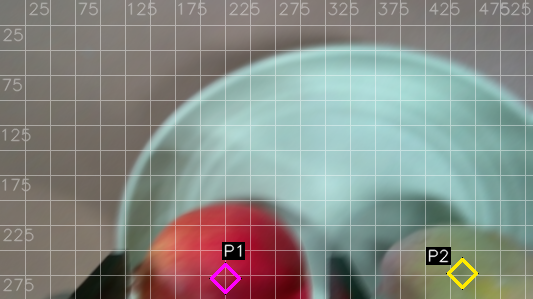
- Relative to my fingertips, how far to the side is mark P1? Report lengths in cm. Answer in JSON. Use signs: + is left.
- {"left_cm": 0.1}
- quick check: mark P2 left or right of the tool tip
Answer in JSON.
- {"estimate": "right"}
